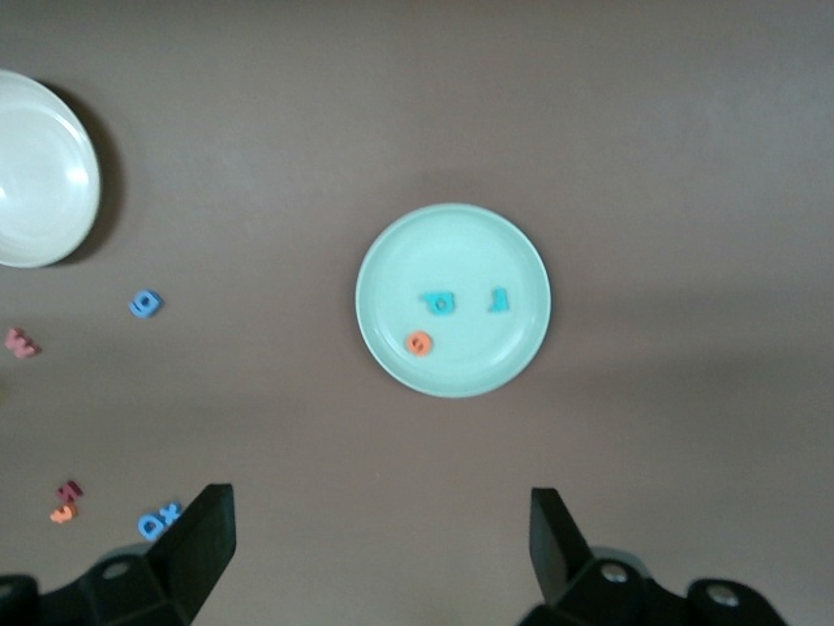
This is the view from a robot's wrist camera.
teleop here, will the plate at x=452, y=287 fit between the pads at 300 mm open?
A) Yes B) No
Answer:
A
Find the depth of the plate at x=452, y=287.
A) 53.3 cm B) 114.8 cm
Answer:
A
